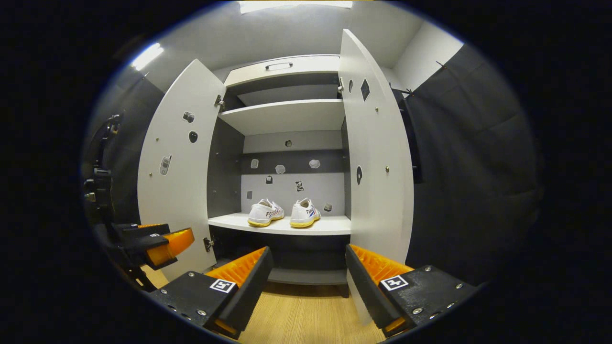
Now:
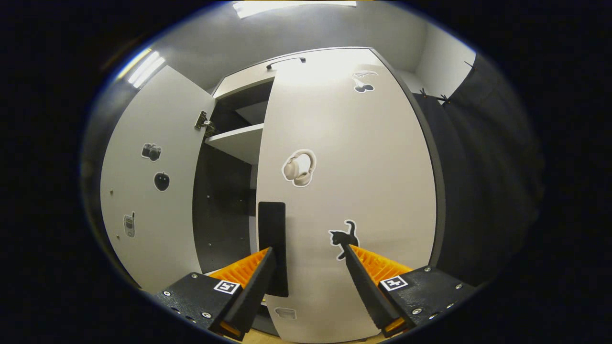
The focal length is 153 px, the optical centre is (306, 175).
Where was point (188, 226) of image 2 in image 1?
[203, 172]
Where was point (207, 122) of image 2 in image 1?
[221, 102]
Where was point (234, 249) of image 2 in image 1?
[229, 197]
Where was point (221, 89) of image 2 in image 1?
[229, 80]
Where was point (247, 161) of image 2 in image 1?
[242, 132]
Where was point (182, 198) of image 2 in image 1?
[202, 151]
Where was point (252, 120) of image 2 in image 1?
[248, 103]
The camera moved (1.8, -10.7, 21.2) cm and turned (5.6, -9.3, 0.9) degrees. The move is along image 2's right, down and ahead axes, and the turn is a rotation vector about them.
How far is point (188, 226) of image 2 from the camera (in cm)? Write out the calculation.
In image 1: (203, 172)
Lens distortion: too large to triangulate
Estimated depth ≈ 27.9 cm
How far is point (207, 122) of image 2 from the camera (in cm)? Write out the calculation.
In image 1: (221, 102)
Lens distortion: too large to triangulate
Estimated depth ≈ 34.4 cm
